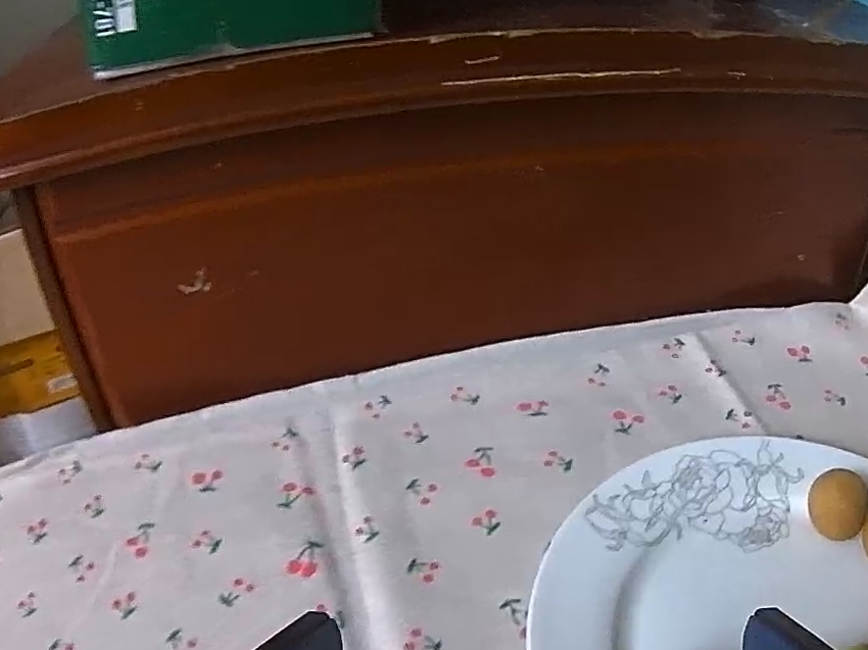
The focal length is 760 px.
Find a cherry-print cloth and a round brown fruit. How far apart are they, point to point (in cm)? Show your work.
Cherry-print cloth: at (399, 500), depth ≈ 31.0 cm
Round brown fruit: at (836, 500), depth ≈ 28.9 cm
Gap in the image plane ≈ 17.7 cm
Depth gap = 31.0 - 28.9 = 2.1 cm
Straight-line distance = sqrt(gap in the image plane^2 + depth gap^2) = sqrt(17.7^2 + 2.1^2) = 17.8 cm
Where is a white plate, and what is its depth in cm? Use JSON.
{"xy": [655, 573], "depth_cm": 28.6}
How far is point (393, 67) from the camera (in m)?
0.25
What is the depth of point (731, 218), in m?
0.37
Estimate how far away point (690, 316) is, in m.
0.40
